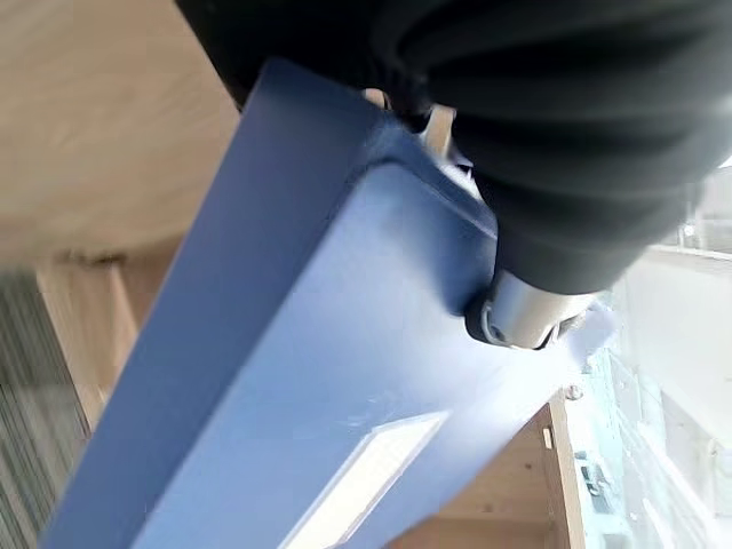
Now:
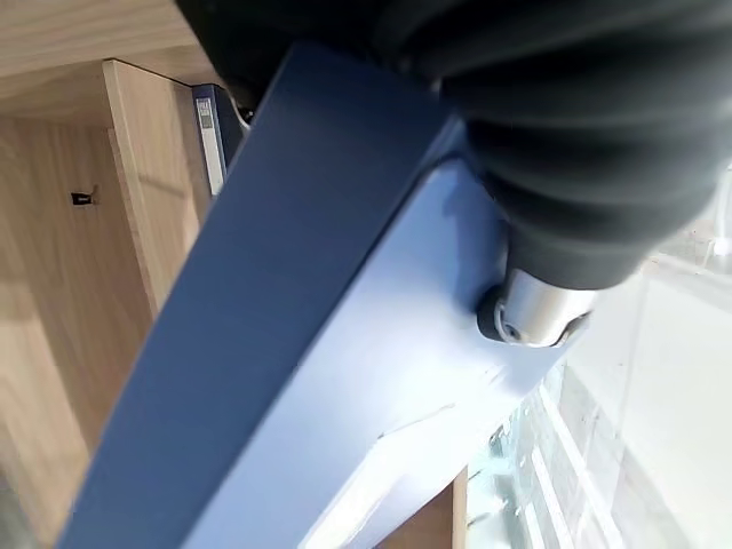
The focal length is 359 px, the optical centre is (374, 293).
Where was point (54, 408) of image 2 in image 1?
hidden
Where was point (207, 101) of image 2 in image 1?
hidden
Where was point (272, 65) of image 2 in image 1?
on the gripper
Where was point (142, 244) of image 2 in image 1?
hidden
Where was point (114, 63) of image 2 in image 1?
hidden
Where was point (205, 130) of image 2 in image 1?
hidden
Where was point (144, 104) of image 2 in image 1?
hidden
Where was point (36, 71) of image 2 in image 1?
[169, 237]
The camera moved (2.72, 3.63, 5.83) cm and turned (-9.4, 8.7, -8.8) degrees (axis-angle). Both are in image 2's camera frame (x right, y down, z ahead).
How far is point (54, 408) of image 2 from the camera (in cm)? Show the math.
Same point in image 1: hidden, so can't triangulate
Depth by eye ≈ 69.0 cm
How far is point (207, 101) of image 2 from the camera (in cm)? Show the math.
Same point in image 1: hidden, so can't triangulate
Depth by eye ≈ 50.7 cm
